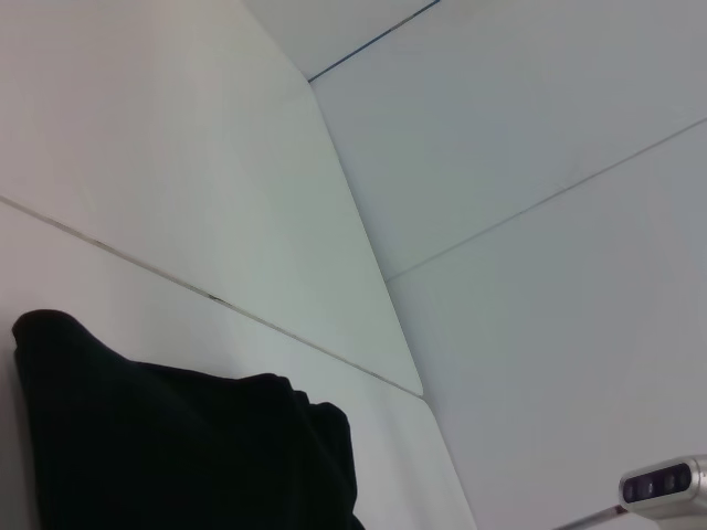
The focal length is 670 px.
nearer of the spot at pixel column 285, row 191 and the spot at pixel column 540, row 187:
The spot at pixel column 285, row 191.
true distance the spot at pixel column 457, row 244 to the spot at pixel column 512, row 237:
0.076 meters.
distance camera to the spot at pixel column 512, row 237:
0.907 meters.
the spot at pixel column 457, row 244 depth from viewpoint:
0.942 meters.
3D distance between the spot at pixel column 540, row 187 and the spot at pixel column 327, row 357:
0.435 meters.
